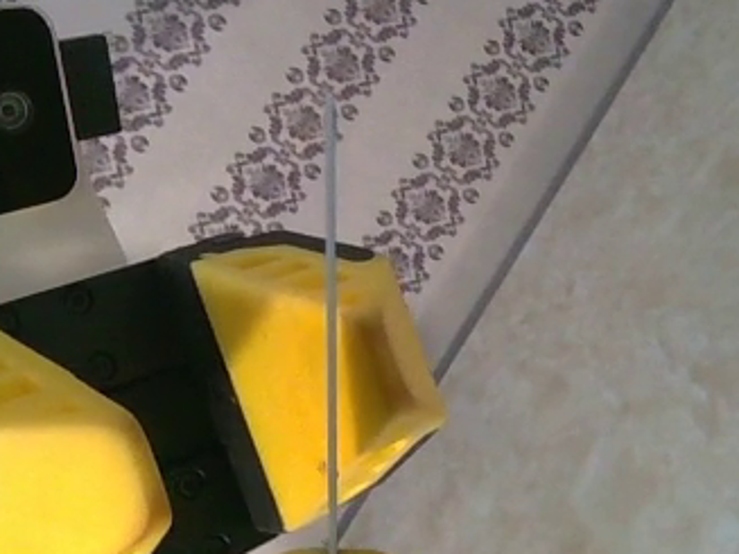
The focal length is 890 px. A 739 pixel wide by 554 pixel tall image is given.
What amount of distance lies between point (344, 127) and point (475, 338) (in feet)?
0.692

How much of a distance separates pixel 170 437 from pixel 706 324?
0.373m

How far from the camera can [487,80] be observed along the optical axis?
79.3 cm

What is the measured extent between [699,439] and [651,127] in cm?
29.4

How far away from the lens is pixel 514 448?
58.9 cm

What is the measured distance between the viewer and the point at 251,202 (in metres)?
0.753

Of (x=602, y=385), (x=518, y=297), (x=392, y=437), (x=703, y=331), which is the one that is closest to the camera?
(x=392, y=437)

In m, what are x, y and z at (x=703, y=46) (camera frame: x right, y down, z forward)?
(0.248, -0.171, 0.667)

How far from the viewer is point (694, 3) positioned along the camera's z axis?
71.7 cm

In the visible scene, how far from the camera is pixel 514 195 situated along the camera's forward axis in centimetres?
81.0

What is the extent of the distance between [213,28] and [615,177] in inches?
13.53

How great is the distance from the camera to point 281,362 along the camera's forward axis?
0.525 feet

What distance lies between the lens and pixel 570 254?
2.199 ft

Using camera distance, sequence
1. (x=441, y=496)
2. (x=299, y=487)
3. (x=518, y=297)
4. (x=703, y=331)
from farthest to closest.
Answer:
(x=518, y=297)
(x=441, y=496)
(x=703, y=331)
(x=299, y=487)

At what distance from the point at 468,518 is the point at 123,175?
0.386m

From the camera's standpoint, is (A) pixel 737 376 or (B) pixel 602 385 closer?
(A) pixel 737 376

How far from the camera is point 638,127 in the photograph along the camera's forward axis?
27.08 inches

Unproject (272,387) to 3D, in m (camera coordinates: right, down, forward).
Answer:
(-0.018, 0.021, 0.165)

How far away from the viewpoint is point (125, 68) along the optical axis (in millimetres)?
713

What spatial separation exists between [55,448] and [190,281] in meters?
0.075

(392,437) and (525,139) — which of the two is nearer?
(392,437)

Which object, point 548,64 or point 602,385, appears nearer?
point 602,385

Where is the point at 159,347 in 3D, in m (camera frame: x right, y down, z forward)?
(-0.046, 0.015, 0.193)
